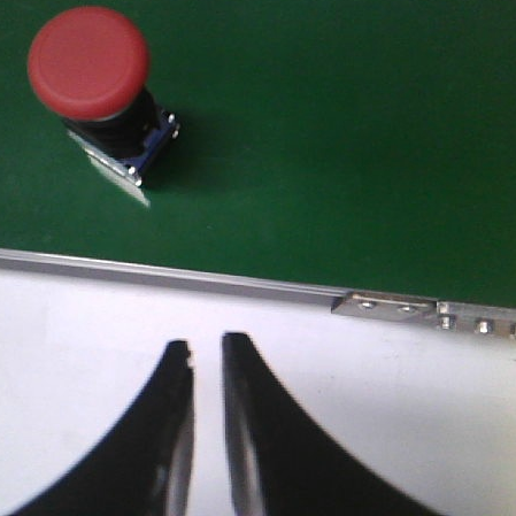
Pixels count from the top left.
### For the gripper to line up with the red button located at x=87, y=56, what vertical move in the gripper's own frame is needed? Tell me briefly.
5.9cm up in the tool frame.

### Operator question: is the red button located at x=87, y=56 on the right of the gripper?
No

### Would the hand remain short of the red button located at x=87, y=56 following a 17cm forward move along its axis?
No

